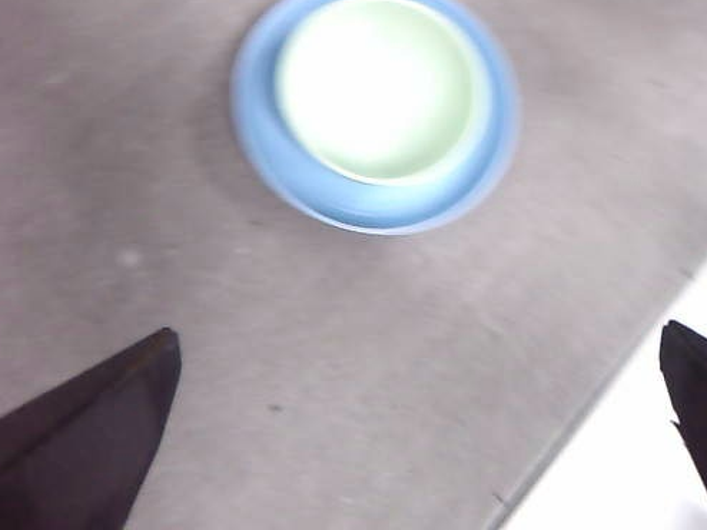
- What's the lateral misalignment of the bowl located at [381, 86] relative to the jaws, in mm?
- left by 33 millimetres
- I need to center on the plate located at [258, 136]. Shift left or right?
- left
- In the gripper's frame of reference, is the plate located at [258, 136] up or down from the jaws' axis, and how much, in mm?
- down by 55 millimetres
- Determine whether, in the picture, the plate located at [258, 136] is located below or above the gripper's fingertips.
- above
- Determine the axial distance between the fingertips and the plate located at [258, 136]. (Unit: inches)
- 13 inches
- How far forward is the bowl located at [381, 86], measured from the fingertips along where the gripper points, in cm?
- 39 centimetres
